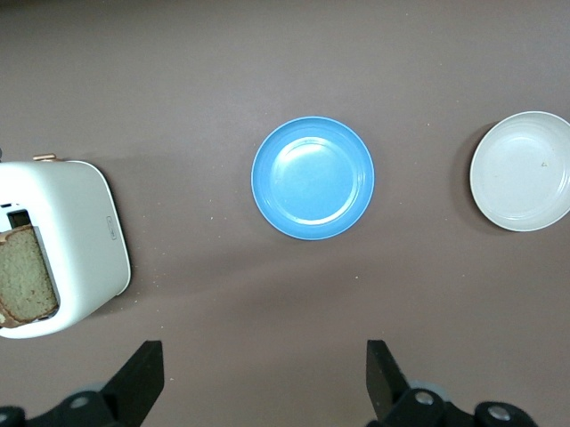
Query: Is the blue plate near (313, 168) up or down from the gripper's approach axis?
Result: Up.
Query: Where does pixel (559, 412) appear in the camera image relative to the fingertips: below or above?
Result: Below.
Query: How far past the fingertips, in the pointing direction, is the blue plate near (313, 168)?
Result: 41.4 cm.
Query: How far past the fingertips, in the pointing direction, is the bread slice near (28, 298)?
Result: 23.2 cm.
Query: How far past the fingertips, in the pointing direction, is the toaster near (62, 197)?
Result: 27.8 cm.
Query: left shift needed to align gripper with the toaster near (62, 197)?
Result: Yes.
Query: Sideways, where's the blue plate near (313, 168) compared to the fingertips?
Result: 5.2 cm right.
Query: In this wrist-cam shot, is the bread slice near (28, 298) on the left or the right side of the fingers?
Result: Left.
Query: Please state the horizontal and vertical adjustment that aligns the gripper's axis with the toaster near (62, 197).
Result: 27.7 cm left / 6.3 cm up.
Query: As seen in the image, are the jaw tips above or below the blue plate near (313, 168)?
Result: Below.
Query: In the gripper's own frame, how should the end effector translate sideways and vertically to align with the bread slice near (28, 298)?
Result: 29.3 cm left / 5.3 cm down.
